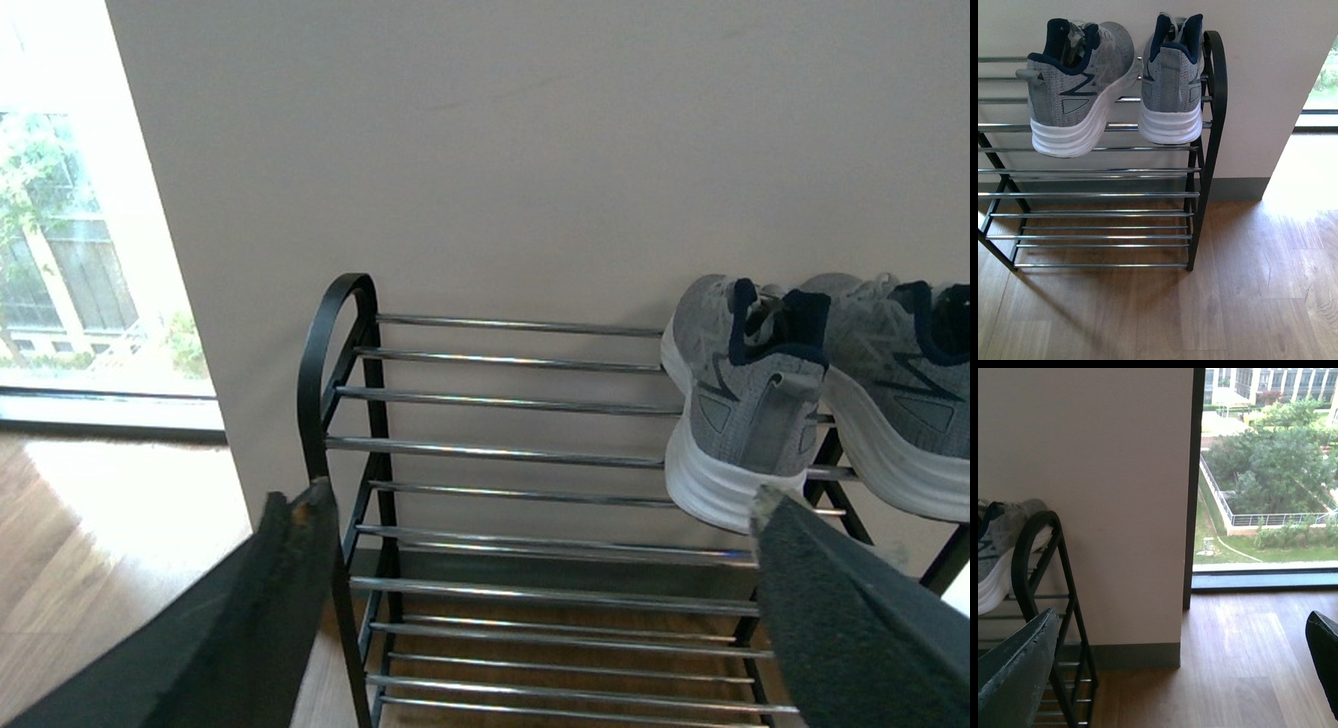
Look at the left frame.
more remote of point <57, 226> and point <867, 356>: point <57, 226>
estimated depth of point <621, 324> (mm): 570
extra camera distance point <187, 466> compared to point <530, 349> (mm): 599
